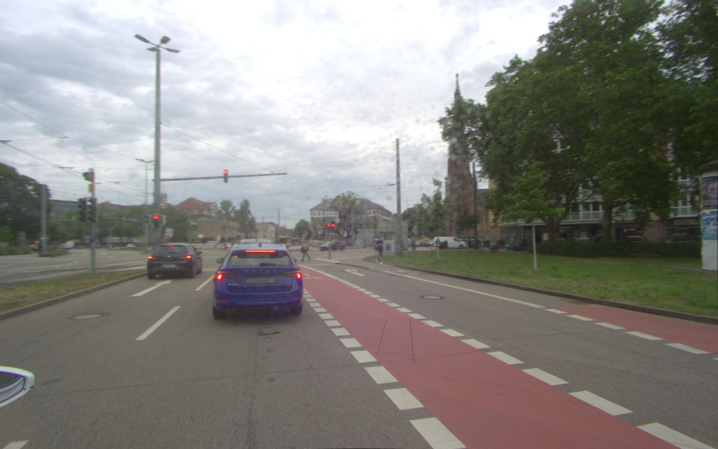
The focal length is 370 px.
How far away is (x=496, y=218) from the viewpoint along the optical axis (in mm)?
44696

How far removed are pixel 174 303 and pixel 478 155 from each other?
108ft

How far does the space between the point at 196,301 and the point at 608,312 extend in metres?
9.60

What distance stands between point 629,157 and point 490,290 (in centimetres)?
1684

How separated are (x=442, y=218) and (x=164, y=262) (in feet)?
58.2

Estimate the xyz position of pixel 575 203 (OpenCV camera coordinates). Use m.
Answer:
(23.85, -2.93, 40.56)

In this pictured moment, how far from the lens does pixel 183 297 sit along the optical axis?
978 cm

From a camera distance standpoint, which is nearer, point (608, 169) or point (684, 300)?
point (684, 300)

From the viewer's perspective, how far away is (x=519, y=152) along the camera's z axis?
2743 cm

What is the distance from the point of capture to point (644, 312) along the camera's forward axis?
8.06 meters

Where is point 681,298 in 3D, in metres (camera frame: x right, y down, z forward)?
(7.98, 1.60, 9.11)

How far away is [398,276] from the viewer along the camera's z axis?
53.5 ft

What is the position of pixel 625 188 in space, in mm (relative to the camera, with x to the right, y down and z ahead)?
(15777, -2448, 21745)

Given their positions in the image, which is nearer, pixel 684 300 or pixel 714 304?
pixel 714 304

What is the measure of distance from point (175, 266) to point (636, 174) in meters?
26.1

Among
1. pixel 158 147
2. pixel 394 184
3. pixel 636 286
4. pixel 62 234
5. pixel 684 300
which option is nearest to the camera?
pixel 684 300

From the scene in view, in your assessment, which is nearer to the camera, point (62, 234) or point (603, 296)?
point (603, 296)

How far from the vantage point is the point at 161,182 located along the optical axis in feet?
76.7

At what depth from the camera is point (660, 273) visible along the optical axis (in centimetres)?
1569

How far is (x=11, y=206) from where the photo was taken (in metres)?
79.9

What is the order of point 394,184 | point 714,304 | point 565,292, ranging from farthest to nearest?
point 394,184 > point 565,292 > point 714,304

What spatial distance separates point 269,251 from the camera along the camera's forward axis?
7013 mm

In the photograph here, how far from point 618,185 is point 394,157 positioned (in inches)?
678
